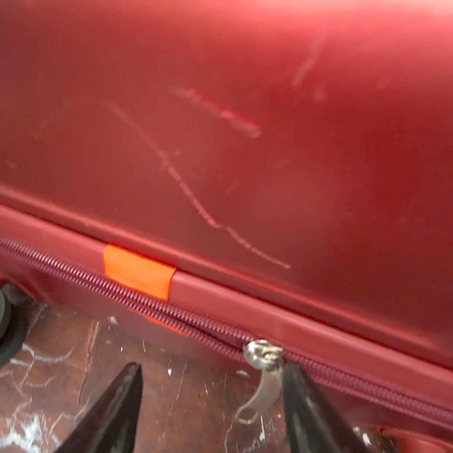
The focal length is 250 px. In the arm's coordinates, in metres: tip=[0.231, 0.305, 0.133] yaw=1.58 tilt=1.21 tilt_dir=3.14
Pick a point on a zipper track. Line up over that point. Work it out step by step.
Zipper track: at (222, 337)
Spot straight below the gripper: (207, 425)
Offset right in the image ≈ 0.004 m
Offset up in the image ≈ 0.014 m
Image right, in the arm's axes = (cos(yaw), sin(yaw)) = (cos(1.58), sin(1.58)) = (-0.009, 1.000)
Image up, in the arm's axes = (-sin(yaw), cos(yaw)) = (-1.000, -0.009)
Move = offset right × image right + offset up × image up = 0.004 × (-0.009, 1.000) + 0.014 × (-1.000, -0.009) = (-0.014, 0.004) m
Target = tip + move = (0.231, 0.305) + (-0.014, 0.004) = (0.217, 0.309) m
Length of the move = √((-0.014)² + 0.004²) = 0.015 m
Lined up before moving (within 0.02 m)? 0.015 < 0.02, so yes
